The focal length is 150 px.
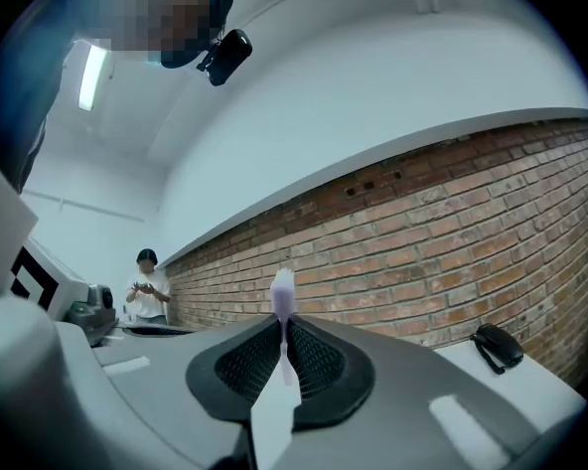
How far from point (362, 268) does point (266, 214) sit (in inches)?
20.21

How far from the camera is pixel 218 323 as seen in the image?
0.818 m

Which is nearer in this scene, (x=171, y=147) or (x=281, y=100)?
(x=281, y=100)

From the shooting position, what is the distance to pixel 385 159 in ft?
1.637

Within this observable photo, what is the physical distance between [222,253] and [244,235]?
226 mm

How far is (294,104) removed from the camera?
24.32 inches

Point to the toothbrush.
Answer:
(284, 291)

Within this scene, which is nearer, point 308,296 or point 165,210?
point 308,296

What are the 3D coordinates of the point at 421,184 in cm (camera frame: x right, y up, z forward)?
(44.6, 17.8, 42.5)

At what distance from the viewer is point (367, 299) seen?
45.7cm

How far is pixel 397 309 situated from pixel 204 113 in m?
2.376

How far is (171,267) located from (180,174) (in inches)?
42.54

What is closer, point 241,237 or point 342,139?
point 342,139

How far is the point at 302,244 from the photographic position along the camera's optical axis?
2.050 ft

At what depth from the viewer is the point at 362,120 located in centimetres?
43.4

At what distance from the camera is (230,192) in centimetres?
73.3

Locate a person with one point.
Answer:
(147, 287)

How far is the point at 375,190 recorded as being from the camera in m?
0.509

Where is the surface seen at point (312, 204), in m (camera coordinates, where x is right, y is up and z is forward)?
(0.079, 0.132, 0.635)
